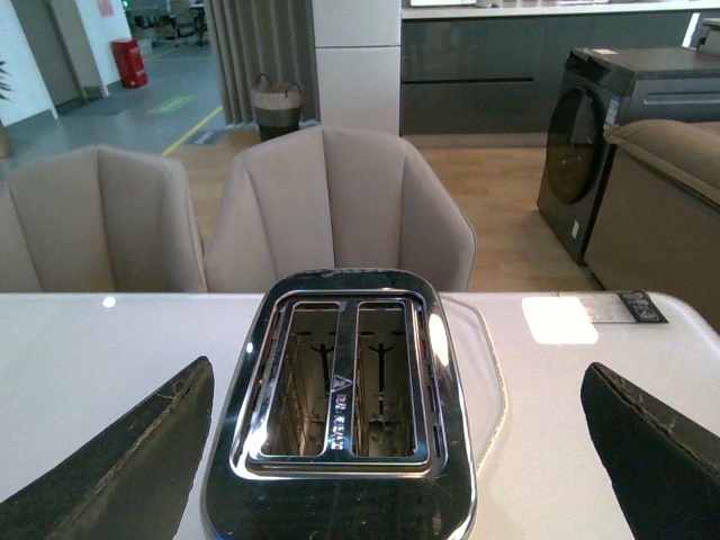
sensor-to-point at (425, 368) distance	31.0 cm
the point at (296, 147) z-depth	84.0 cm
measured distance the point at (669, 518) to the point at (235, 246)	75.7 cm
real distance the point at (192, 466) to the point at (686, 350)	68.7 cm
